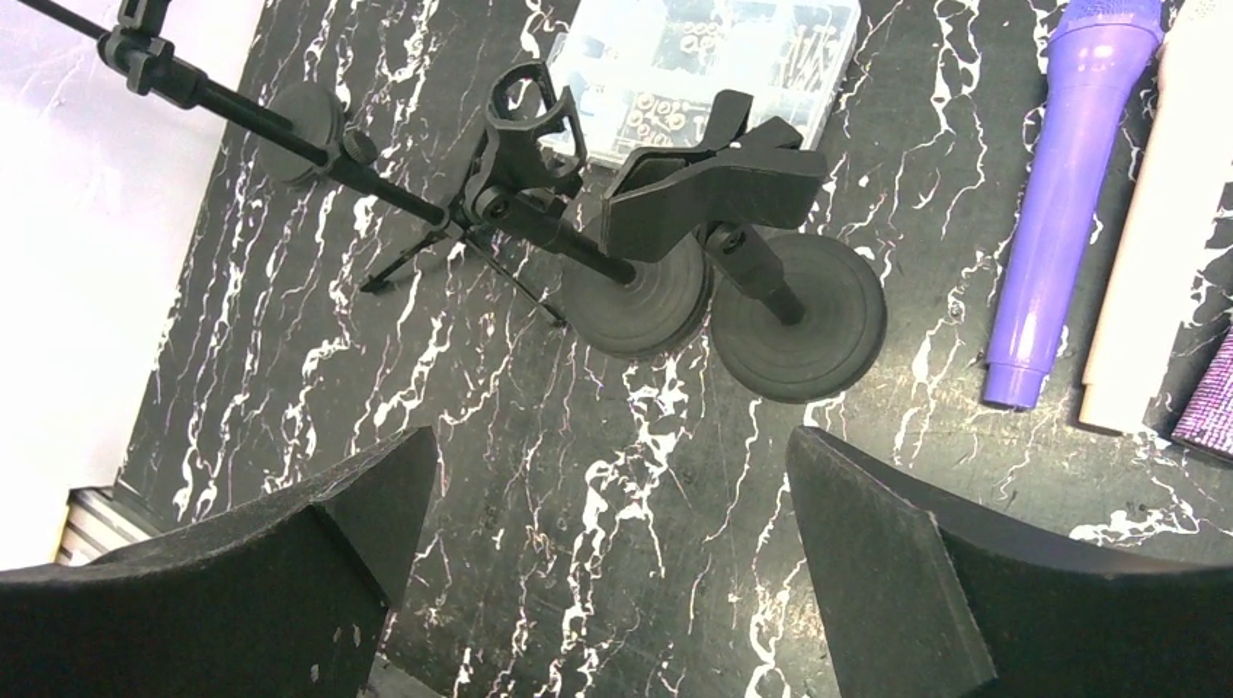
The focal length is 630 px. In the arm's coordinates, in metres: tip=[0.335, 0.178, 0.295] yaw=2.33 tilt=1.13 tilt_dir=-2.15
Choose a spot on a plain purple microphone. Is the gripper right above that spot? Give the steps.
Plain purple microphone: at (1107, 37)
Spot straight below the gripper: (802, 466)
Offset right in the image ≈ 0.175 m
Offset up in the image ≈ 0.214 m
Image right, in the arm's axes = (cos(yaw), sin(yaw)) = (cos(2.33), sin(2.33)) = (-0.688, 0.725)
Image up, in the arm's axes = (-sin(yaw), cos(yaw)) = (-0.725, -0.688)
Move = offset right × image right + offset up × image up = 0.175 × (-0.688, 0.725) + 0.214 × (-0.725, -0.688) = (-0.276, -0.020) m
Target = tip + move = (0.335, 0.178) + (-0.276, -0.020) = (0.059, 0.158) m
Distance to move = √((-0.276)² + (-0.020)²) = 0.277 m
Lined up (within 0.02 m)? 0.277 ≥ 0.02, so no
